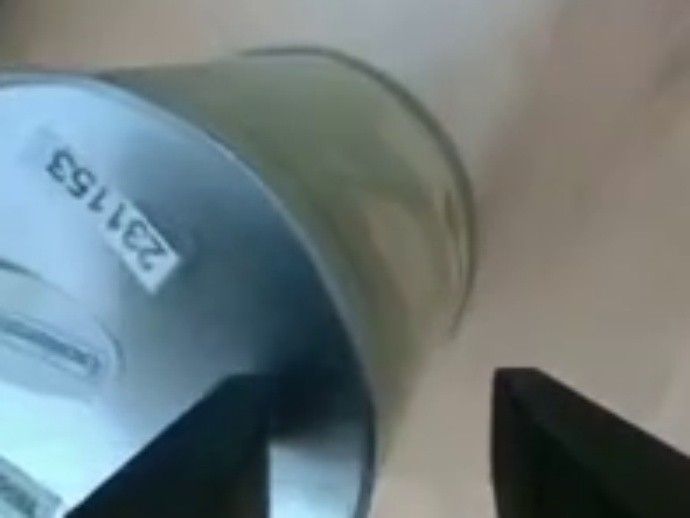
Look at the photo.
The surface at (534, 432) and the surface at (674, 54) are 10.9 centimeters apart.
Comparing the surface at (534, 432) and the surface at (670, 225), the more distant object is the surface at (670, 225).
Looking through the camera, the surface at (348, 12) is about 19.4 centimeters away.
Of the surface at (33, 386) and the surface at (352, 78), nearest the camera position is the surface at (33, 386).
The range from the camera to the surface at (677, 421) is 19.6 centimeters.
The depth at the surface at (674, 54) is 18.5 centimeters.
